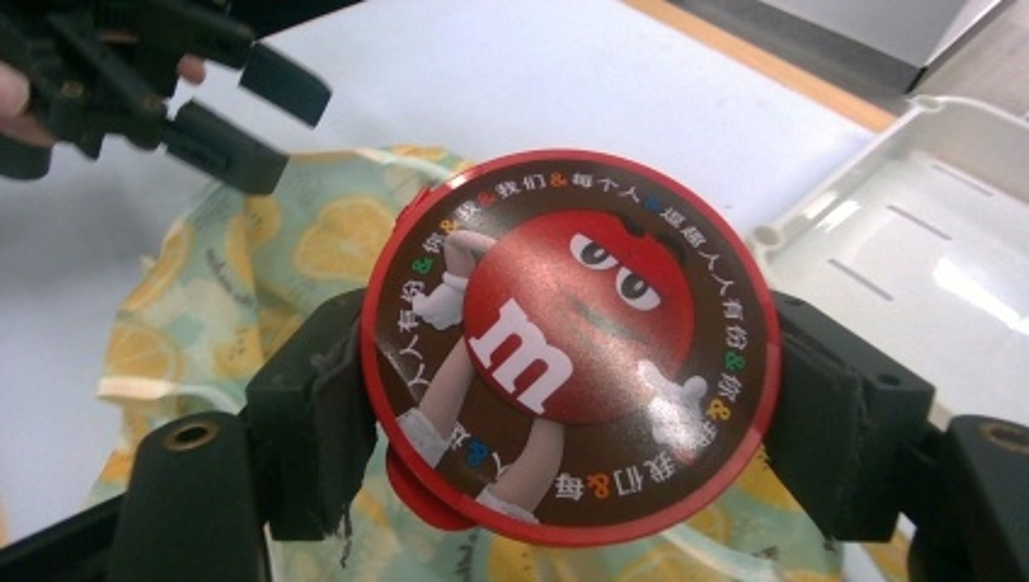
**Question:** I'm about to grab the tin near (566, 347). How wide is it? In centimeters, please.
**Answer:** 6.3

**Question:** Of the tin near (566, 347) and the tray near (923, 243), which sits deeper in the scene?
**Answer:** tray

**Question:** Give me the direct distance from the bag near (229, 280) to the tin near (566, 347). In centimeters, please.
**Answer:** 18.5

